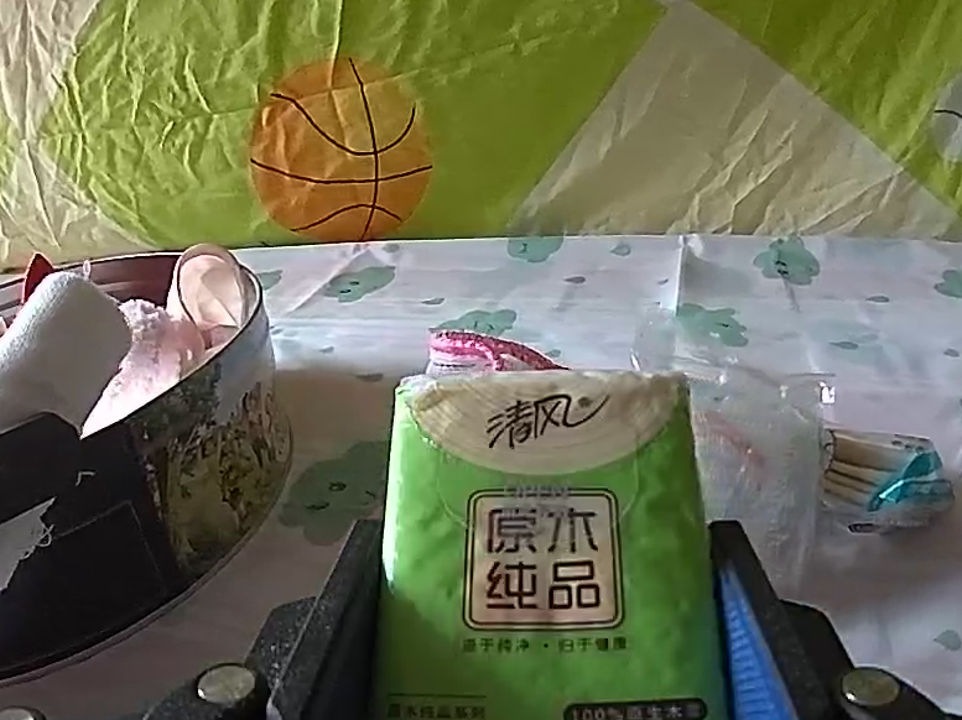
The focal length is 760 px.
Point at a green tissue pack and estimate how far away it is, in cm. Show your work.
Location: (550, 621)
Edge pixels: (383, 589), (711, 580)
Span in the image = √((711 − 383)² + (589 − 580)²) = 328 px
True span ≈ 4.6 cm
Distance = focal length × true span ÷ span in the image = 760 × 4.6 ÷ 328 = 10.7 cm
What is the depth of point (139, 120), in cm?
54.3
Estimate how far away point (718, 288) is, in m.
0.442
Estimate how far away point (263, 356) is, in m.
0.279
